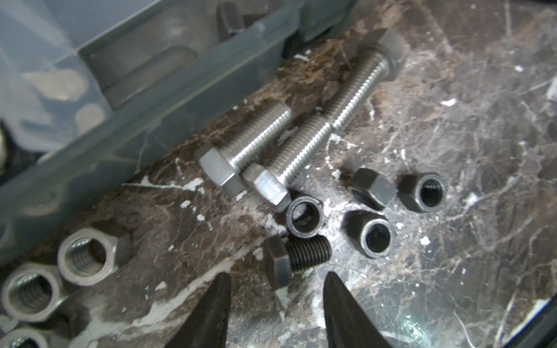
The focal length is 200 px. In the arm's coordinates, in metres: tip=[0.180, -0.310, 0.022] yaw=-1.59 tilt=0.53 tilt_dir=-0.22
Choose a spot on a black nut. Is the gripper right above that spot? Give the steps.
Black nut: pixel (422, 189)
Spot straight below the gripper: (275, 286)
Offset right in the image: about 0.087 m
Offset up in the image: about 0.043 m
Image right, in the arm's axes = (cos(yaw), sin(yaw)) = (cos(-1.59), sin(-1.59)) = (-0.019, -1.000)
Image up, in the arm's axes = (-sin(yaw), cos(yaw)) = (1.000, -0.019)
Move = offset right * image right + offset up * image up = 0.087 * (-0.019, -1.000) + 0.043 * (1.000, -0.019) = (0.041, -0.088) m
Goal = tip + move = (0.180, -0.310) + (0.041, -0.088) = (0.221, -0.398) m
Distance to move = sqrt(0.041^2 + (-0.088)^2) = 0.097 m
Lined up (within 0.02 m)? 0.097 >= 0.02, so no
